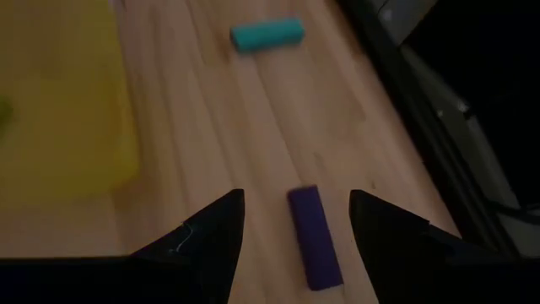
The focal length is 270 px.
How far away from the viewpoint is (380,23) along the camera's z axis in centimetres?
31.8

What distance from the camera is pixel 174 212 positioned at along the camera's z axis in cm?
20.7

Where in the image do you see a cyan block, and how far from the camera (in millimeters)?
(267,34), 278 millimeters

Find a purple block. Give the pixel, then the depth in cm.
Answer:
[314, 238], 20.8 cm

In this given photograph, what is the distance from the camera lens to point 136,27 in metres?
0.264

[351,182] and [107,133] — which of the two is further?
[351,182]

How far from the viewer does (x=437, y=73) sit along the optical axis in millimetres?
1508

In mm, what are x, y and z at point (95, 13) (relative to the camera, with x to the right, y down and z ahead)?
(-169, -133, 260)

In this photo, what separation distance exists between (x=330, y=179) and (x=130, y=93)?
0.190 metres

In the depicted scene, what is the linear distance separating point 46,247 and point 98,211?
1.40 inches

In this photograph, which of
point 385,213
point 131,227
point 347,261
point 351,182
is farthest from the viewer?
point 351,182

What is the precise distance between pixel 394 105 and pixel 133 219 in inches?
10.59

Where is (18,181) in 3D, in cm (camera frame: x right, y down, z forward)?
(-17.7, 1.9, 19.0)

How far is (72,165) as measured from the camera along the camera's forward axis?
7.85 inches

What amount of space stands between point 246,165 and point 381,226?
0.530ft

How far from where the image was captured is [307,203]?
21.9cm

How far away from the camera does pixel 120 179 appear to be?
0.670ft

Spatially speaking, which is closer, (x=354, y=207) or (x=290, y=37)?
(x=354, y=207)

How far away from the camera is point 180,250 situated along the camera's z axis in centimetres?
6.0
